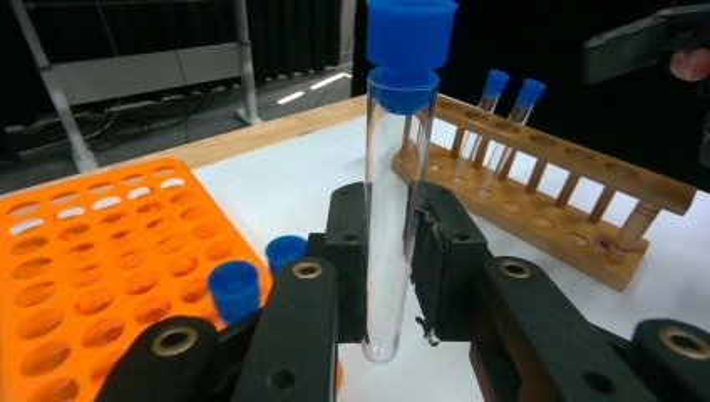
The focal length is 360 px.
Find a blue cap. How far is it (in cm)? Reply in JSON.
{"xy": [233, 280], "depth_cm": 11.9}
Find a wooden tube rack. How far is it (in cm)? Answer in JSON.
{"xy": [598, 247], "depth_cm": 30.6}
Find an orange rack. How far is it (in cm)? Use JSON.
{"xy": [119, 237], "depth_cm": 23.3}
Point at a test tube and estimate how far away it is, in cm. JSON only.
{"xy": [496, 79], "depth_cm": 30.4}
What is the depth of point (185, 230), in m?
0.238
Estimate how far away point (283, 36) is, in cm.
224.8
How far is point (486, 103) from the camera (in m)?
0.322
